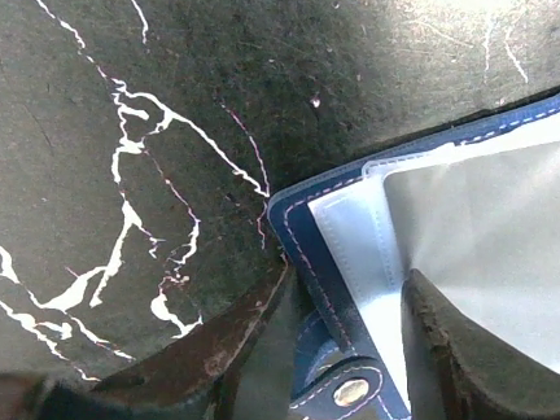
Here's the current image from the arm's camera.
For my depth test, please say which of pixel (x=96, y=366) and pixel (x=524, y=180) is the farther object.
Pixel (x=96, y=366).
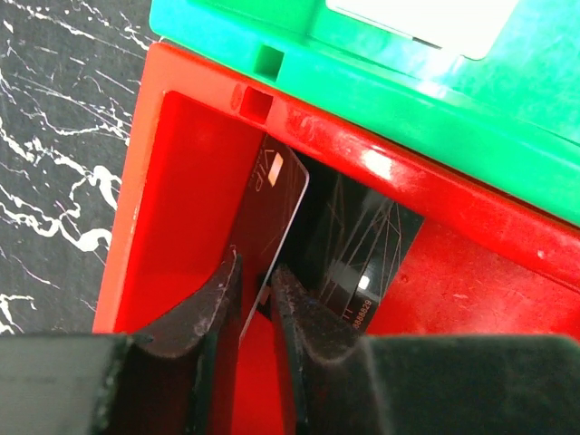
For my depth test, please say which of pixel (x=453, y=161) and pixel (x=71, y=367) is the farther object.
Pixel (x=453, y=161).
